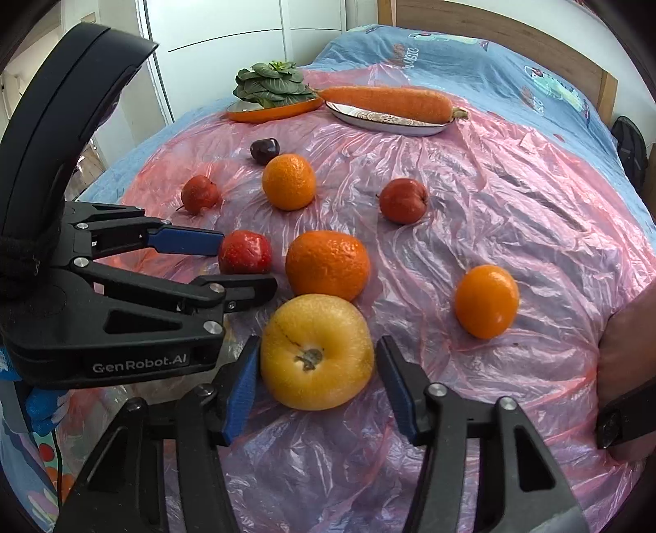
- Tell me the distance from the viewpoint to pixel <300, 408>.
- 3.7 inches
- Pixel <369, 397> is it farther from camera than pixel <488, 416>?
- yes
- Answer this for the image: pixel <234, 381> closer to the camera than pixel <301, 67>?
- yes
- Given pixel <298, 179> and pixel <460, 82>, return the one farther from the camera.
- pixel <460, 82>
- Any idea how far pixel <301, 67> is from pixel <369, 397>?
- 39.0 inches
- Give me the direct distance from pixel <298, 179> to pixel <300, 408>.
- 5.8 inches
